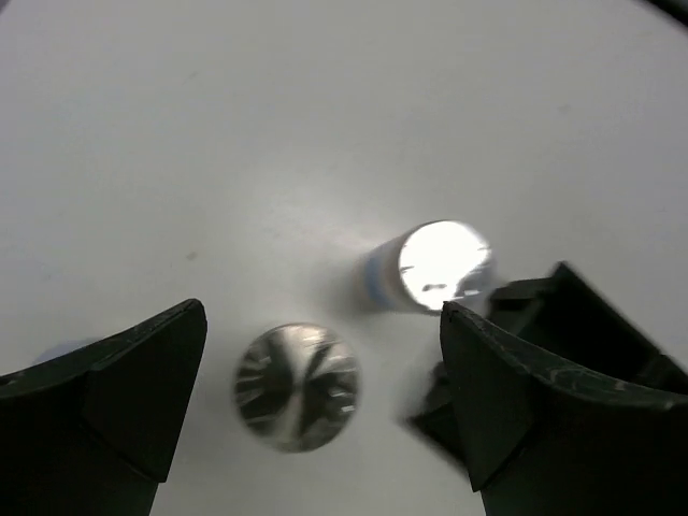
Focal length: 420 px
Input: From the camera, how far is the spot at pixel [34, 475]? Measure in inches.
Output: roughly 2.7 inches
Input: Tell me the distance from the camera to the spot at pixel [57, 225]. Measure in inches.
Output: roughly 14.1 inches
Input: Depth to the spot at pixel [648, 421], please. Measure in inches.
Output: roughly 1.9 inches
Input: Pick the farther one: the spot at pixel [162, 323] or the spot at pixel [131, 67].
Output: the spot at pixel [131, 67]
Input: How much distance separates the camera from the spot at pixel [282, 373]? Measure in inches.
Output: roughly 8.9 inches
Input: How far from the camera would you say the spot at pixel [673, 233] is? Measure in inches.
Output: roughly 17.7 inches
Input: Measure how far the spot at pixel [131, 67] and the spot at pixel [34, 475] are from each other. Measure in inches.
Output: roughly 15.8 inches
